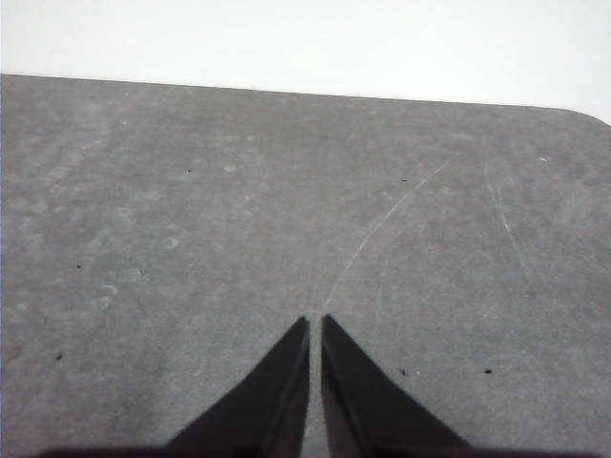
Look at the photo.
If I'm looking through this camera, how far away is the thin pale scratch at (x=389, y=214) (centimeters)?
Seen from the camera, the thin pale scratch at (x=389, y=214) lies at a depth of 40.4 centimeters.
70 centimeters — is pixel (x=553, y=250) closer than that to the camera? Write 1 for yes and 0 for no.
1
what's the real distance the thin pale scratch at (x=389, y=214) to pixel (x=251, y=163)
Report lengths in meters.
distance from the thin pale scratch at (x=389, y=214) to pixel (x=251, y=163) is roughly 0.163 meters
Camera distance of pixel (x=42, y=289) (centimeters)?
The depth of pixel (x=42, y=289) is 28.6 centimeters.
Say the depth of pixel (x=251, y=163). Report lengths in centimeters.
The depth of pixel (x=251, y=163) is 46.7 centimeters.
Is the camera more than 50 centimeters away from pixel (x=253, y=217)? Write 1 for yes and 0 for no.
0
